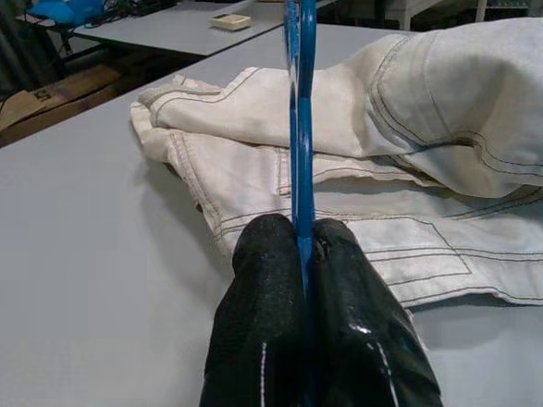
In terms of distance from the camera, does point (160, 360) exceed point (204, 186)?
No.
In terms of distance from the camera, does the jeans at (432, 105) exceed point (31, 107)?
No.
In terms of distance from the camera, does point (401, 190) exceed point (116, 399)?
Yes.
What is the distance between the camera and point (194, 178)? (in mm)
257 mm from the camera.
